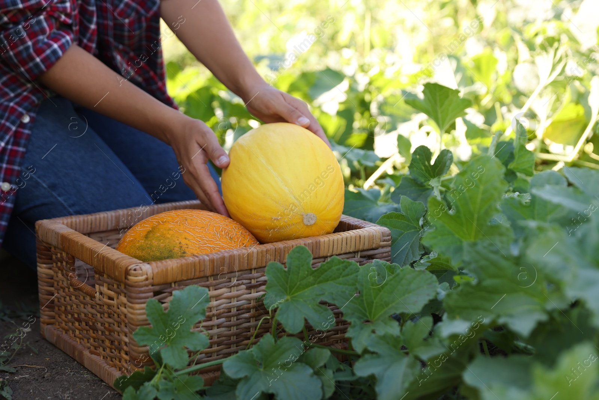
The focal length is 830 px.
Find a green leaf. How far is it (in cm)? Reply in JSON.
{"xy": [469, 211], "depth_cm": 96.1}
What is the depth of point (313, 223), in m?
1.197
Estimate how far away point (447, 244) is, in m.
0.964
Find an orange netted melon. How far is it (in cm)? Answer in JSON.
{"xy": [183, 235], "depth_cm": 115.4}
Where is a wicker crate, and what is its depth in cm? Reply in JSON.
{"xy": [126, 283], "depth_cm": 103.2}
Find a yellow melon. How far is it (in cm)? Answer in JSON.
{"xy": [283, 183], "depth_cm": 119.3}
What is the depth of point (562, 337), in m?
0.857
